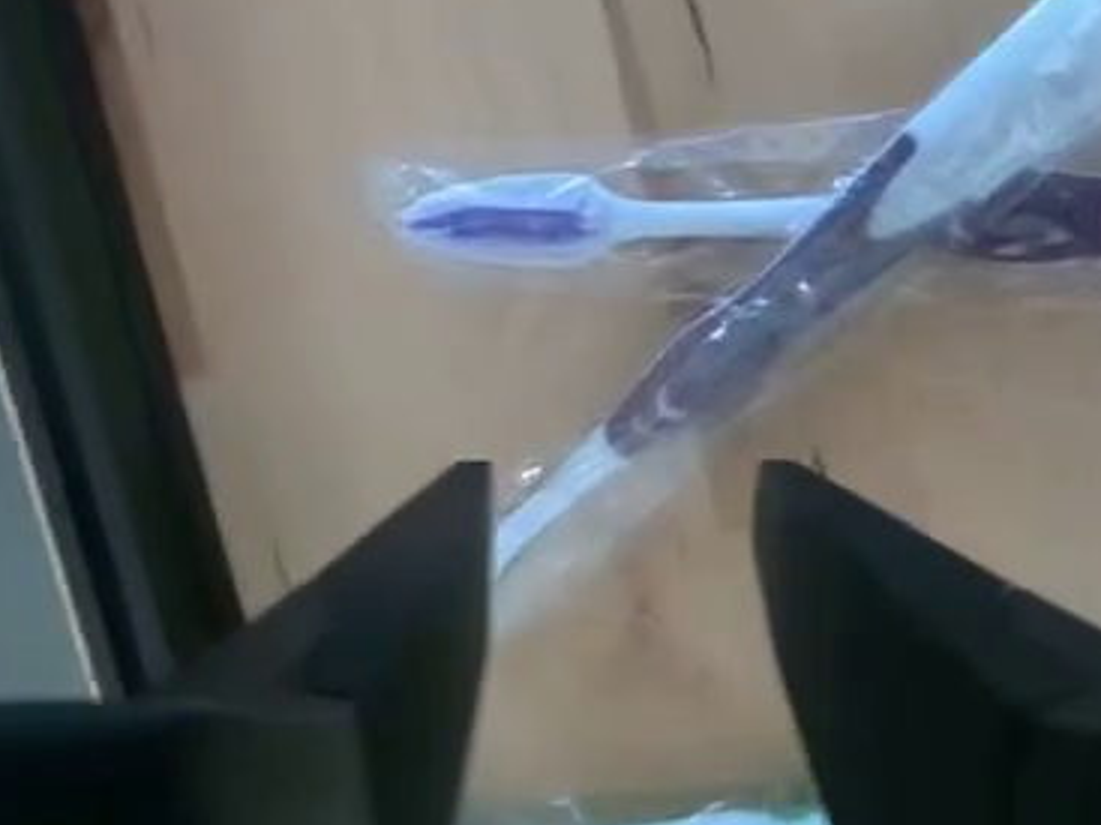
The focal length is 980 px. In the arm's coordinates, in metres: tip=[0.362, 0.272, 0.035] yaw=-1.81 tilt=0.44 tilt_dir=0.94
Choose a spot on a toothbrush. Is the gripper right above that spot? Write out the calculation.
Toothbrush: pixel (1042, 88)
Spot straight below the gripper: (723, 404)
Gap right in the picture ≈ 0.039 m
Gap up in the picture ≈ 0.044 m
Picture right, in the arm's axes = (cos(yaw), sin(yaw)) = (cos(-1.81), sin(-1.81)) = (-0.237, -0.972)
Picture up, in the arm's axes = (-sin(yaw), cos(yaw)) = (0.972, -0.237)
Move = gap right * picture right + gap up * picture up = 0.039 * (-0.237, -0.972) + 0.044 * (0.972, -0.237) = (0.034, -0.048) m
New position = tip + move = (0.362, 0.272) + (0.034, -0.048) = (0.396, 0.224) m
Length of the move = sqrt(0.034^2 + (-0.048)^2) = 0.059 m
Lined up (within 0.02 m)? 0.059 >= 0.02, so no
